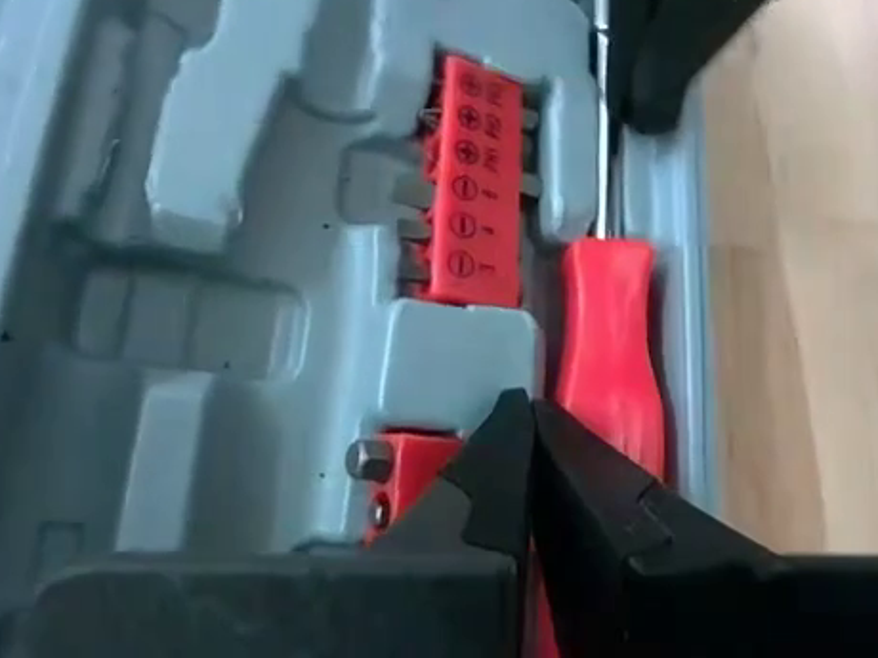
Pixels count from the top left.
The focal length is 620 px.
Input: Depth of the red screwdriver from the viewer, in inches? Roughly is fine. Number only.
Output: 4
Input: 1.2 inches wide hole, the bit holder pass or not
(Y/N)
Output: Y
